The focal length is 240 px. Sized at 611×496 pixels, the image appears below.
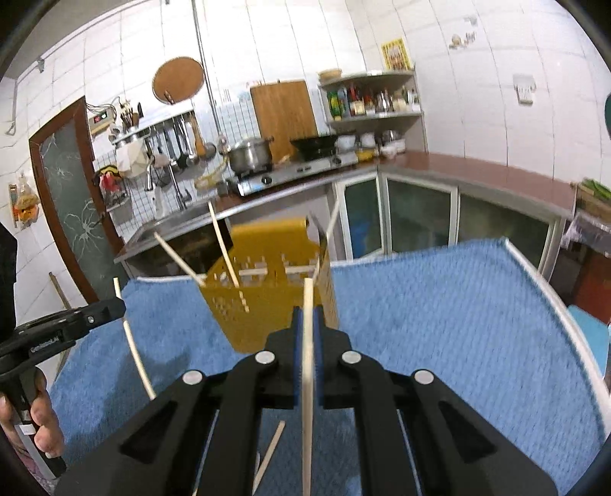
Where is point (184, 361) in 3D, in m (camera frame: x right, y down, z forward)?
(-0.196, 0.179, 0.312)

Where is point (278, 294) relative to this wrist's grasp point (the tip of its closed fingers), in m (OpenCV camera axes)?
(-0.029, 0.009, 0.111)

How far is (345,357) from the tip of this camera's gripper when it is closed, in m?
0.052

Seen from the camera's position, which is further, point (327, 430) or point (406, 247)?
point (406, 247)

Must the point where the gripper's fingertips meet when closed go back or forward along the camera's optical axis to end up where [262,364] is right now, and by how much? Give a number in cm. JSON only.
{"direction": "back", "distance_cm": 5.6}

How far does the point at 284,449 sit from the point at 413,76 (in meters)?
1.970

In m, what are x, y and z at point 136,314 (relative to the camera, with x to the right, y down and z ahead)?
(-0.406, 0.153, 0.441)

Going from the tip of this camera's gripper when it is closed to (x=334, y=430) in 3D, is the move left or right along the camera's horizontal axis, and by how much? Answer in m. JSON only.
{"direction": "right", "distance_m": 0.029}

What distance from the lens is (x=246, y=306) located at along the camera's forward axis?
0.260 metres

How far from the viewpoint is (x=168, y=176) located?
4.228 feet

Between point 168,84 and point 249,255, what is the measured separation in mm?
1564

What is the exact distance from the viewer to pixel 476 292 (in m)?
0.311

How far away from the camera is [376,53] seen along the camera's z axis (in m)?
1.382

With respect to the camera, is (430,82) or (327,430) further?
(430,82)

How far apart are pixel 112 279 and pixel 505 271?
1.950 metres

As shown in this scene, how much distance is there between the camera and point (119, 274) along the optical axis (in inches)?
51.20

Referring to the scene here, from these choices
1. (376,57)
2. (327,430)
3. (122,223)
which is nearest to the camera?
(327,430)

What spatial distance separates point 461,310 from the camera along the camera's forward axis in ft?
0.962

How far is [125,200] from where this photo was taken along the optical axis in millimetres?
1132

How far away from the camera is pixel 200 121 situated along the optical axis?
4.163ft

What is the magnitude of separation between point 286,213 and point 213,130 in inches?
31.36

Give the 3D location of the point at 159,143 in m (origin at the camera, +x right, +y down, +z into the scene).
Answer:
(-0.954, -0.692, 1.192)

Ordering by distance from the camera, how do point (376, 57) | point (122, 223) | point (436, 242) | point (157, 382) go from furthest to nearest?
1. point (376, 57)
2. point (122, 223)
3. point (436, 242)
4. point (157, 382)

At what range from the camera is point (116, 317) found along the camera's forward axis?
0.489 feet

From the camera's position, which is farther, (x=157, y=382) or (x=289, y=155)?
(x=289, y=155)

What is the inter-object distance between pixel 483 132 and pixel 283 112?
4.446 ft

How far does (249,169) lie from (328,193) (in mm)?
456
